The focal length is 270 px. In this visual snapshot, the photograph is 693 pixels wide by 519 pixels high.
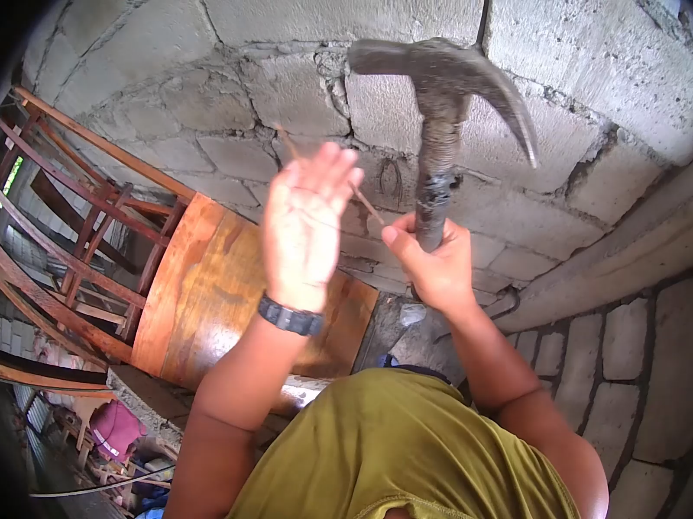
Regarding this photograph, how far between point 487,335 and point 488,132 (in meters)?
0.301

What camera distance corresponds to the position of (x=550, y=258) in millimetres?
567

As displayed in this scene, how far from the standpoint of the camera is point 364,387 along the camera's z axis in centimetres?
38.0

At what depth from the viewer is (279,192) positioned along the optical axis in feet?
0.804

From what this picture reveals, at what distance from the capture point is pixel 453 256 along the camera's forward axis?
0.822ft

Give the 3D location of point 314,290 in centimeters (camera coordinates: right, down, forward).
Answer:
(-3.3, 3.2, 27.3)

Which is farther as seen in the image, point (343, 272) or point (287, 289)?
point (343, 272)

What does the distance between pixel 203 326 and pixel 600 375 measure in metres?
1.446

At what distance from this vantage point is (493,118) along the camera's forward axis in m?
0.309

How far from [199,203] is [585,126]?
126.7 centimetres

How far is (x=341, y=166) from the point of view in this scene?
0.903 feet

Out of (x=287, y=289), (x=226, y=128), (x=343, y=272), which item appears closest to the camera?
(x=287, y=289)

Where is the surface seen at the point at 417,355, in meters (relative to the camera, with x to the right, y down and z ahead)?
(0.388, 0.531, 1.370)

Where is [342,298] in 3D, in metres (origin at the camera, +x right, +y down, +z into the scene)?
(-0.022, 0.210, 1.438)

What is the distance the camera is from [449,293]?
0.256 meters

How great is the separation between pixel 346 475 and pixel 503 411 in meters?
0.247

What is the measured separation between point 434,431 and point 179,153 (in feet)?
3.460

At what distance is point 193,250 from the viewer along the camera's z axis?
3.307ft

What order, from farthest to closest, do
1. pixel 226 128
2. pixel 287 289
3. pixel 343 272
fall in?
pixel 343 272
pixel 226 128
pixel 287 289

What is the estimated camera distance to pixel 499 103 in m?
0.105

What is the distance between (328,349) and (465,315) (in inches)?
48.53
